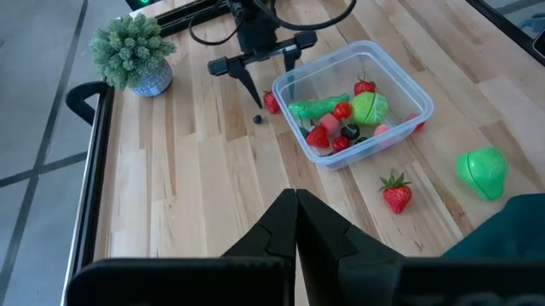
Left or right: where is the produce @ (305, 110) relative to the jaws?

right

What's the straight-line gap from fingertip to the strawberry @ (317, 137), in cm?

30.2

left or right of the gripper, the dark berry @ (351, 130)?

right

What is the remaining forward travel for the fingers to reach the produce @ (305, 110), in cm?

33.3

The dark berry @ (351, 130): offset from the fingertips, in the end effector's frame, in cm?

right by 9.8, down by 4.5, forward by 28.7

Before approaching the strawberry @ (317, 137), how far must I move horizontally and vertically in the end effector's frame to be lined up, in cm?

right by 5.1, down by 5.7

